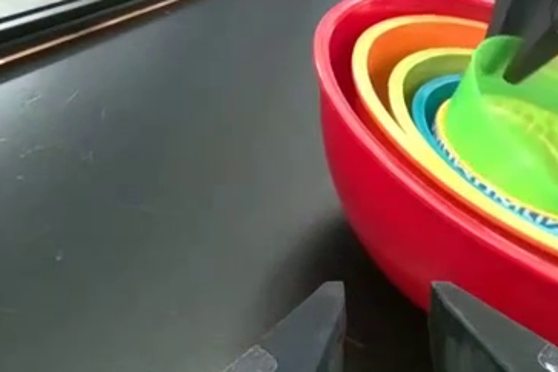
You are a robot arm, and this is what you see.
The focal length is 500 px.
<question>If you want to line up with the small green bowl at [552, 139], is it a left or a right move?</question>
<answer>right</answer>
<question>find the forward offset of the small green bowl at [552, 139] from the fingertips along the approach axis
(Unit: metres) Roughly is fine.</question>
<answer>0.19</answer>
